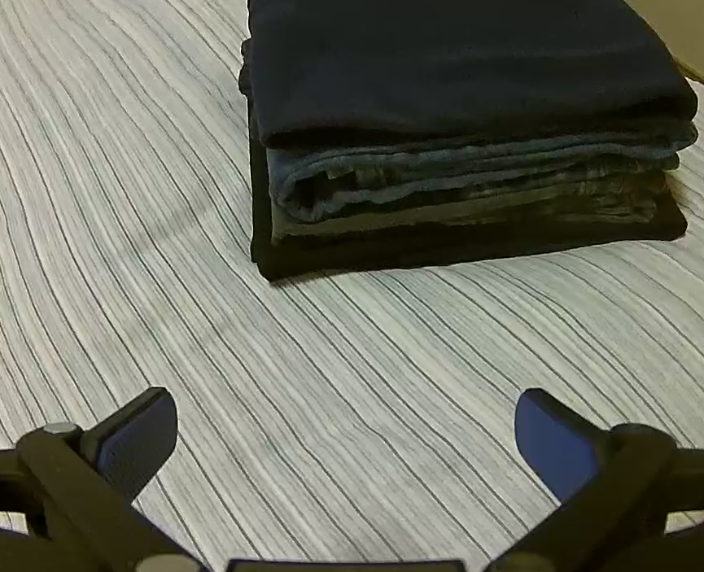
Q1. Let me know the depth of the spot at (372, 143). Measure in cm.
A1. 38.7 centimetres

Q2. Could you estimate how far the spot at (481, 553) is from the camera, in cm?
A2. 34.6 centimetres

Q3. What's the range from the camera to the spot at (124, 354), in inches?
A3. 16.7 inches

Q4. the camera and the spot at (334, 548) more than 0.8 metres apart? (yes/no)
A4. no

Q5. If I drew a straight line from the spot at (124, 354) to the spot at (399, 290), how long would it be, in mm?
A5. 208 millimetres

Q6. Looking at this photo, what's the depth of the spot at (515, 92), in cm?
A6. 38.2 centimetres

